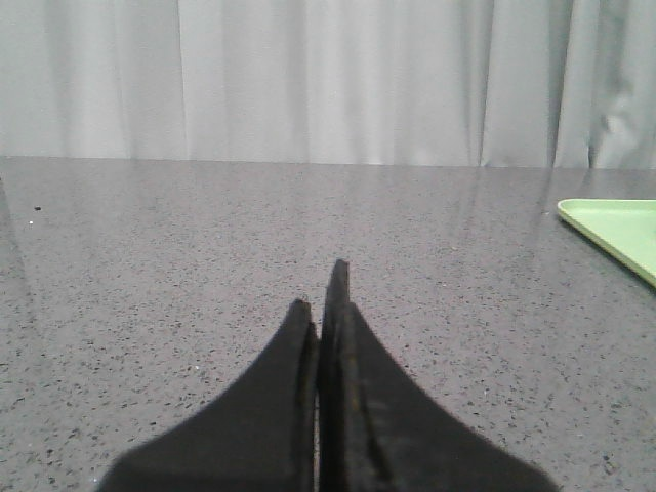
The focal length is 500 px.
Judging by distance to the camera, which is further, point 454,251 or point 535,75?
point 535,75

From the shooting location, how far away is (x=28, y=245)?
0.438 metres

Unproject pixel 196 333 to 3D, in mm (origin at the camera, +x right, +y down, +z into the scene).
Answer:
(-81, 67, 308)

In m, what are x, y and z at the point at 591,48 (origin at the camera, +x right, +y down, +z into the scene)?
(0.365, -0.242, 0.703)

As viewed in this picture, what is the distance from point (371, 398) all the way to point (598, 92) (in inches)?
31.33

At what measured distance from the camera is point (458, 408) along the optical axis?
0.815ft

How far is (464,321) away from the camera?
32.7cm

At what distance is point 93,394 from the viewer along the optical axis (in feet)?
0.832

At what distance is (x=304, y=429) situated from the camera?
0.241 feet

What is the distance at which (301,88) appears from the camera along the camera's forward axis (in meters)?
0.731

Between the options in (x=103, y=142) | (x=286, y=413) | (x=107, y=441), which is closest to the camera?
(x=286, y=413)

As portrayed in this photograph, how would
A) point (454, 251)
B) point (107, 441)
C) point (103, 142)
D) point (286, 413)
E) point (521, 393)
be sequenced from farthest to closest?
point (103, 142)
point (454, 251)
point (521, 393)
point (107, 441)
point (286, 413)

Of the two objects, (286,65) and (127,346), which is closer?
(127,346)

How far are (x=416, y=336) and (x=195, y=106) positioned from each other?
55.3 cm

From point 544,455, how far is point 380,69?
1.952 feet

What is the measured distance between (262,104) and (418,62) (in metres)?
0.232

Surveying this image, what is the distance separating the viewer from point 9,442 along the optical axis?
0.727 ft

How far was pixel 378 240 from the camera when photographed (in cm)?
46.1

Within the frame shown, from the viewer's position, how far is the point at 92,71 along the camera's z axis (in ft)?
2.386

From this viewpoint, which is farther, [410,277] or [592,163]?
[592,163]

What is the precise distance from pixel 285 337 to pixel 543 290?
32.0cm

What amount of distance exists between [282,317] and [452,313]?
113mm

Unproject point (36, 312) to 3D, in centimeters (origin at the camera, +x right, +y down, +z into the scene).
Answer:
(-19.0, 5.8, 33.0)
